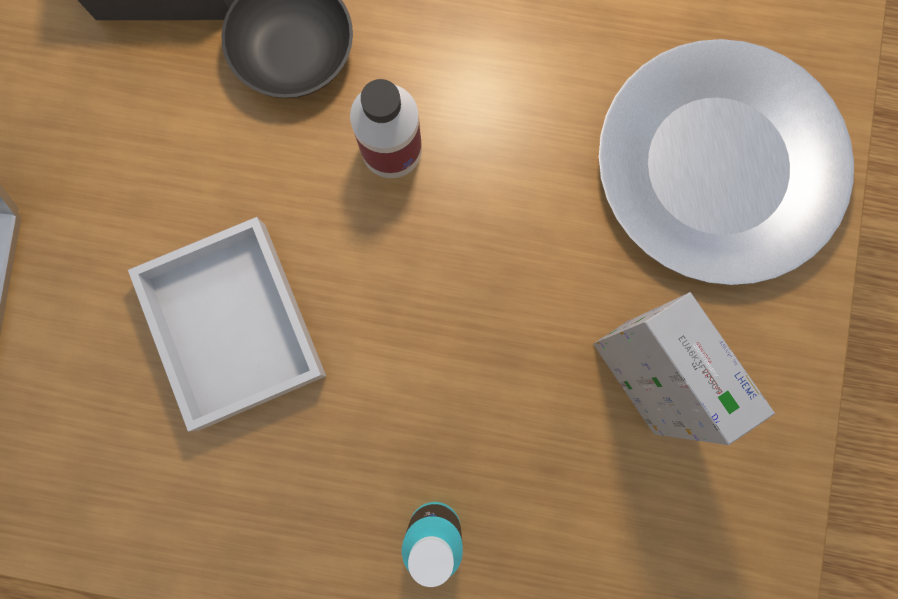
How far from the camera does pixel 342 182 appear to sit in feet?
2.166

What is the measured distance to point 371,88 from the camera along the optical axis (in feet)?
1.818

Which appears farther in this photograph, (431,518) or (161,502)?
(161,502)

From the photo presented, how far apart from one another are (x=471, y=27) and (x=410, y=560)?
0.472 meters

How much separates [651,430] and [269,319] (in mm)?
344

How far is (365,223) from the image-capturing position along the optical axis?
2.148 ft

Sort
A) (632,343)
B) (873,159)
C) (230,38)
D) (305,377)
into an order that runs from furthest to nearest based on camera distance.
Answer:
(873,159) → (230,38) → (305,377) → (632,343)

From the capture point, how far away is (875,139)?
1376 millimetres

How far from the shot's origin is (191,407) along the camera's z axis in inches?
24.03

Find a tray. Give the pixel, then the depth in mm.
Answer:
[226, 324], 639 mm

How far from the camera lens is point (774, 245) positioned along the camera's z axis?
2.097 feet

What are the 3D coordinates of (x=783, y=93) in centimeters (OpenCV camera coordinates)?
(30.2, -18.6, 65.9)

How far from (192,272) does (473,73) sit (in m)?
0.312

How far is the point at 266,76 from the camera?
0.668m

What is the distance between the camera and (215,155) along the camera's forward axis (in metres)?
0.664

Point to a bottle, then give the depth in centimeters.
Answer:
[433, 544], 48.4 centimeters

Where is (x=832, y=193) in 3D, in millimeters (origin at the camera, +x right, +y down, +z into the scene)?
(336, -93, 641)

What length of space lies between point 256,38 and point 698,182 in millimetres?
423

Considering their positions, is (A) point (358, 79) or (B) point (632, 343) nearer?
(B) point (632, 343)
